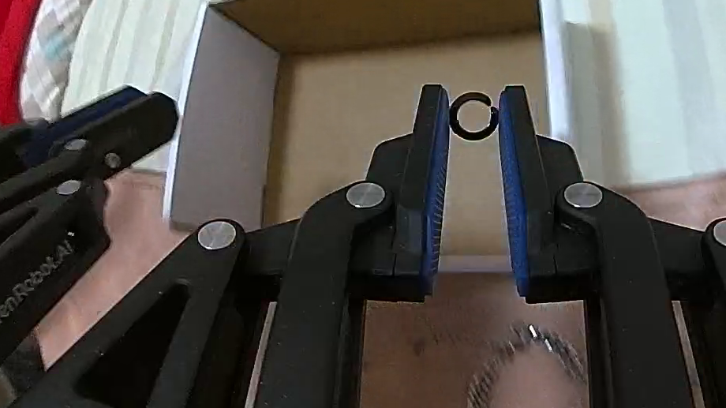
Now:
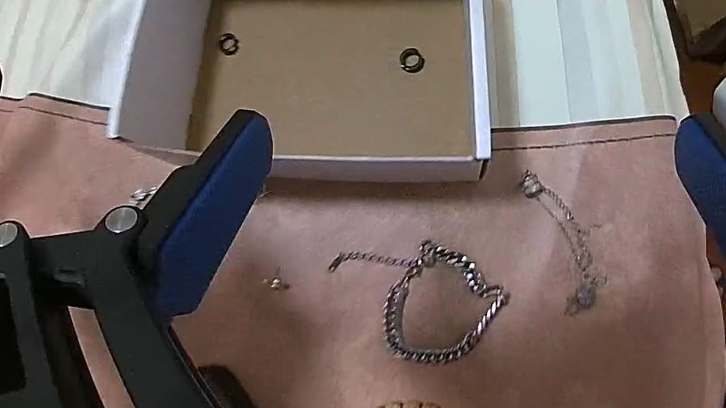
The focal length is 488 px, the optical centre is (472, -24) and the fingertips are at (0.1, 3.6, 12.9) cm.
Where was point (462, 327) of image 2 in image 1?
out of view
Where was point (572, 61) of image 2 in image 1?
[689, 88]
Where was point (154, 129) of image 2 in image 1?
[223, 205]
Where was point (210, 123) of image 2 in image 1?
[285, 195]
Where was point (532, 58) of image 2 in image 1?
[640, 96]
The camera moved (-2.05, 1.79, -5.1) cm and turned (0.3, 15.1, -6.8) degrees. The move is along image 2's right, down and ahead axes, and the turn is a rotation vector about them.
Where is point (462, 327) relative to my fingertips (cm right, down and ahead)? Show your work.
In image 1: out of view, so can't triangulate
Estimated depth: about 20.2 cm
Right of the camera: about -0.5 cm
Down from the camera: about 18.0 cm
Offset = (right, down, depth) - fingertips = (-0.5, 18.0, 20.2) - (0.1, 3.6, 12.9) = (-0.6, 14.4, 7.3) cm
Would closing now pinch that exact spot? no
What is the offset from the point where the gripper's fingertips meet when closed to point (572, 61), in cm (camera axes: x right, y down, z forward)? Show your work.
In image 1: (689, 88)
Lens distortion: too large to triangulate
Estimated depth: about 28.2 cm
Right of the camera: about 6.0 cm
Down from the camera: about 5.0 cm
Offset = (right, down, depth) - fingertips = (6.0, 5.0, 28.2) - (0.1, 3.6, 12.9) = (5.9, 1.4, 15.3) cm
Would closing now pinch that exact spot? no
